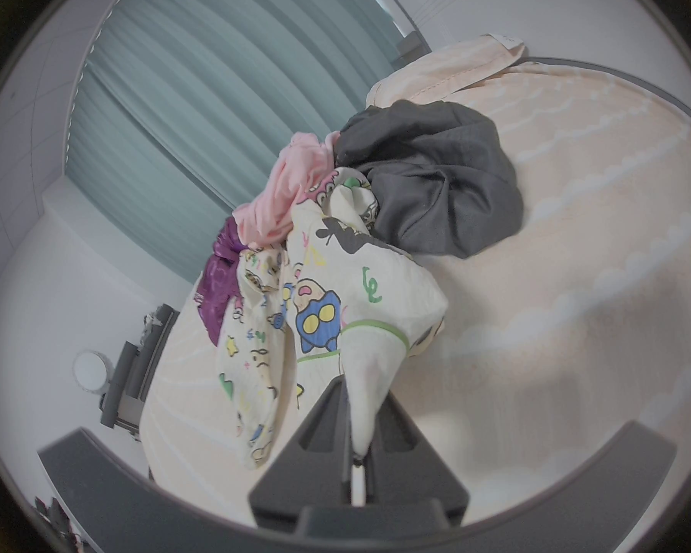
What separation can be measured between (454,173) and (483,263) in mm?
65

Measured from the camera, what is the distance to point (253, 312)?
201 millimetres

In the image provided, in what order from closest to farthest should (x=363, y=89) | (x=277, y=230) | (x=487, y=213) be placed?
(x=487, y=213) → (x=277, y=230) → (x=363, y=89)

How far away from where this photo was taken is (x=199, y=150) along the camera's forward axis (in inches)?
44.64

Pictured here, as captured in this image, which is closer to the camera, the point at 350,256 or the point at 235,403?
the point at 350,256

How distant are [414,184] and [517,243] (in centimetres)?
8.4

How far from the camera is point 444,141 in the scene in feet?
0.38

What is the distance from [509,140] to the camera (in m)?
0.15

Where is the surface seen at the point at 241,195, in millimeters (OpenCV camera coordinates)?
(-853, -658, 1445)

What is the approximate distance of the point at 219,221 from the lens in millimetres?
1624

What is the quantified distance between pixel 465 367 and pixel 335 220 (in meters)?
0.12

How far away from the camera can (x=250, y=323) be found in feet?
0.63

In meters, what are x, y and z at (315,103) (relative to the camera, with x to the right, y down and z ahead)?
(-0.194, -1.063, 0.970)

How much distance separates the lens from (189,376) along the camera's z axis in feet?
1.18

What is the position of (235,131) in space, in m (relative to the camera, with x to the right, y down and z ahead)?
(-0.767, -0.992, 1.072)

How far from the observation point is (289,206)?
0.575 ft

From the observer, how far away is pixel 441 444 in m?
0.08

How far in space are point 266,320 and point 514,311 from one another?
8.10 inches

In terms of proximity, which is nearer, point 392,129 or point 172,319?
point 392,129

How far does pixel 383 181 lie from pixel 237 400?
24.4 cm

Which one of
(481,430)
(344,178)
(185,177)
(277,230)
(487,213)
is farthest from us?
(185,177)

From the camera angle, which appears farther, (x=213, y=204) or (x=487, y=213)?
(x=213, y=204)

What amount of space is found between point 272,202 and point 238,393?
189mm
